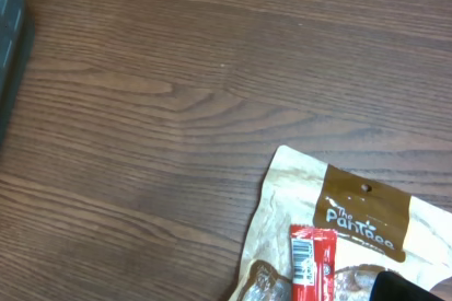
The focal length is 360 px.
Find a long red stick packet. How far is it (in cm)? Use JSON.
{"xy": [312, 240], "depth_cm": 26.4}
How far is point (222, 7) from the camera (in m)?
0.346
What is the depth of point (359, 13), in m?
0.325
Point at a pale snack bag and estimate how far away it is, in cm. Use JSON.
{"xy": [400, 235], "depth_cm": 26.8}
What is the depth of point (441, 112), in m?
0.299
